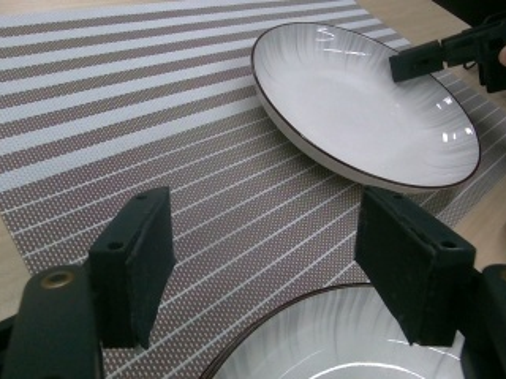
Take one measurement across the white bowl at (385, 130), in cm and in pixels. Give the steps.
Physical size ≈ 17.5 cm
Edge pixels: (258, 41), (465, 178)
Apparent size = √((465 - 258)² + (178 - 41)²) = 248 px
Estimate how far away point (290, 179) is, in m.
0.222
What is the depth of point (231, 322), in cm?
15.8
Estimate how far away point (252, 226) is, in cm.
19.3
